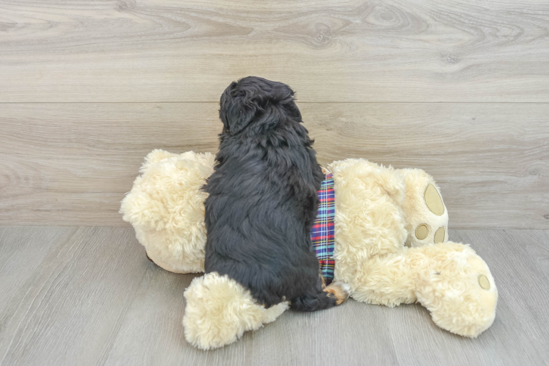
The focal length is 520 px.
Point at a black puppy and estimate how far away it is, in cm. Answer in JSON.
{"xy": [265, 199], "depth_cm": 60.0}
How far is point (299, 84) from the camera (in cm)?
75.7
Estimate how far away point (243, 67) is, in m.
0.75
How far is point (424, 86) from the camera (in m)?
0.76
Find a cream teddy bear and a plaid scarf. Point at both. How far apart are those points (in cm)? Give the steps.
Cream teddy bear: at (361, 256), depth ≈ 65.1 cm
Plaid scarf: at (325, 228), depth ≈ 65.1 cm
Difference in the image plane ≈ 5.6 cm
Depth difference = 65.1 - 65.1 = 0.0 cm
Distance = √(difference in the image plane² + depth difference²) = √(5.6² + 0.0²) = 5.6 cm
